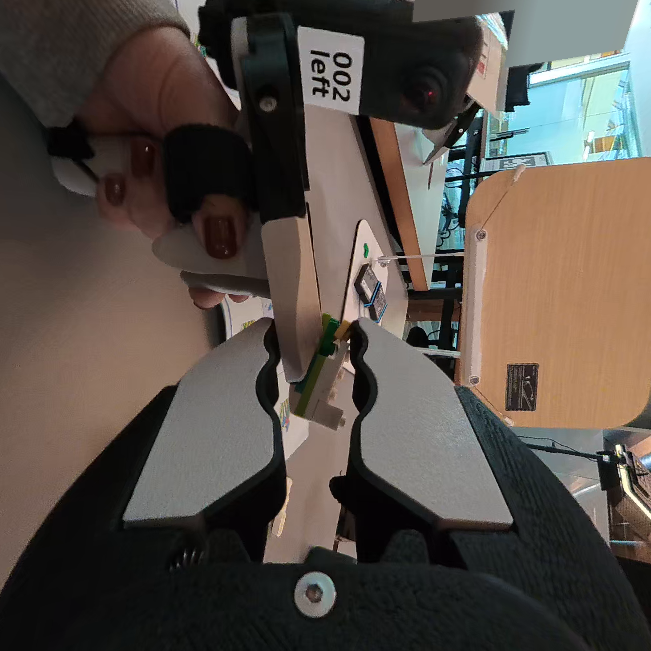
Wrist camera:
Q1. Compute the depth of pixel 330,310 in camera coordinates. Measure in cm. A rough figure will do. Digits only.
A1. 46

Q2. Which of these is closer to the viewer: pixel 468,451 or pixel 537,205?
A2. pixel 468,451

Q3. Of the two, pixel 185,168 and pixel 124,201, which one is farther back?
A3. pixel 124,201

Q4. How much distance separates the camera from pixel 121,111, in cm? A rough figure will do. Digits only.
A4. 14

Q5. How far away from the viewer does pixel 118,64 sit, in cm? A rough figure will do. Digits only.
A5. 13

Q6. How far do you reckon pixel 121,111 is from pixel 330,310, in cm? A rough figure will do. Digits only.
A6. 33

